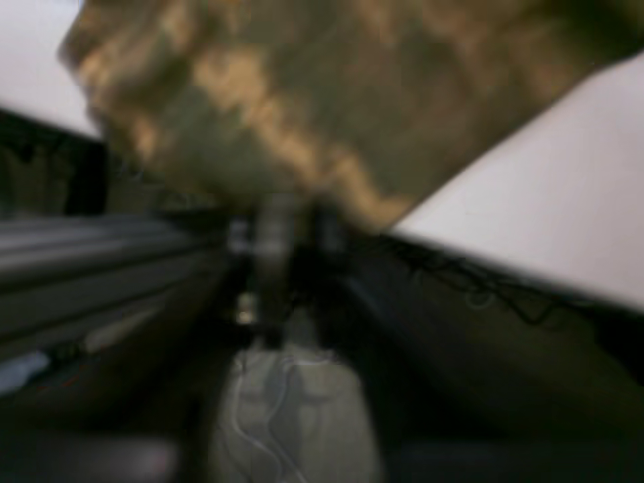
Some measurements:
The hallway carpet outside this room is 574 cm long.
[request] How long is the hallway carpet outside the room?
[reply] 574 cm
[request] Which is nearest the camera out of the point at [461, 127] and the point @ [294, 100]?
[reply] the point at [461, 127]
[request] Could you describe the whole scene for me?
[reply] A blurry, tilted view shows a crumpled cloth patterned in green, brown and tan lying on a white surface and reaching its edge. Below the edge is a dim area with dark, blurred shapes, a greyish floor and some thin cables. Grey, bar-like shapes run along the left side.
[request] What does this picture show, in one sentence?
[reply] It is a blurry close view of a patterned cloth at the edge of a white surface, with a dark, cluttered area and cables below.
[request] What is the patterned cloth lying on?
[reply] A white surface
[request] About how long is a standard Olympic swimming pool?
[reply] 50 metres
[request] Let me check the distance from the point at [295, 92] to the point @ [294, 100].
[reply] about 3 mm
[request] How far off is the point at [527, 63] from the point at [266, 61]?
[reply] about 95 mm
